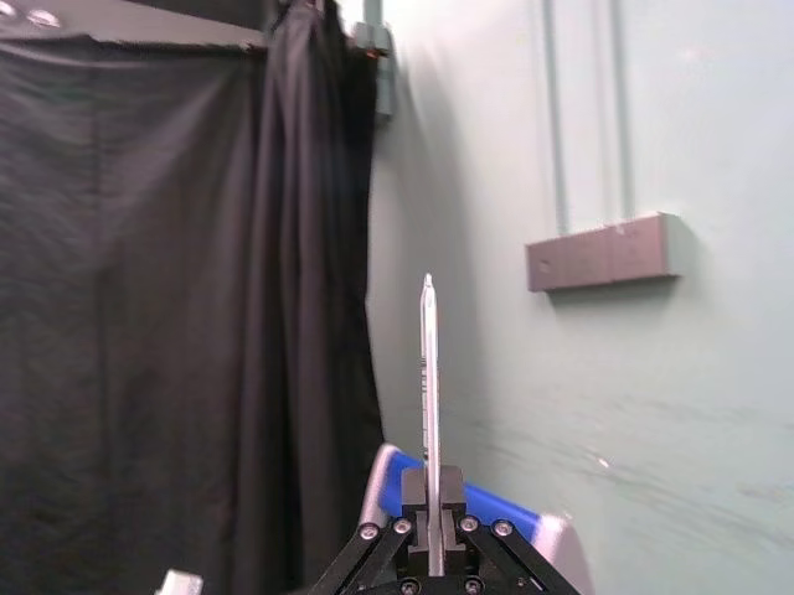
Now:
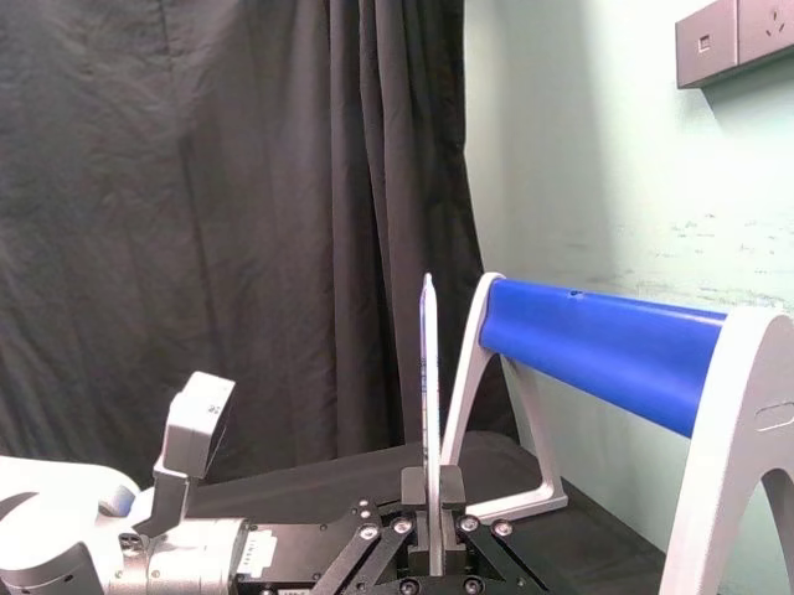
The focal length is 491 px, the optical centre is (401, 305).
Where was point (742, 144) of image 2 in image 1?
[573, 338]
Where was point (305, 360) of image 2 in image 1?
[204, 493]
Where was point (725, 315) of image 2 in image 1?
[541, 518]
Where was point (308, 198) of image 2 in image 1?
[221, 336]
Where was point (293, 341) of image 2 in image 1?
[193, 474]
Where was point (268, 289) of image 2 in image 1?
[171, 420]
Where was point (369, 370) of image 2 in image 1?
[270, 505]
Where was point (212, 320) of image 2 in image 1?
[107, 451]
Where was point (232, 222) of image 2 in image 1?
[141, 353]
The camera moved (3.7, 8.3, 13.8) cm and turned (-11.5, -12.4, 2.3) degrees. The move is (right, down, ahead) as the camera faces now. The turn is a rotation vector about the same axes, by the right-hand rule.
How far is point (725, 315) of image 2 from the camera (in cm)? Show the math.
Match in image 1: (541, 518)
Lens distortion: small
Without the rotation = (541, 518) rotated by (11.5, 12.4, -2.3) degrees = (659, 414)
Parallax in y = 414 - 315 = 99 px
Pixels from centre = 414 - 305 = 109 px
Depth = (focal length * move down - pixels from centre * move ahead) / parallax = (491 * 8.3 - 109 * 13.8) / 99 = (4075.3 - 1504.2) / 99 = 2571.1 / 99 = 26.0 cm
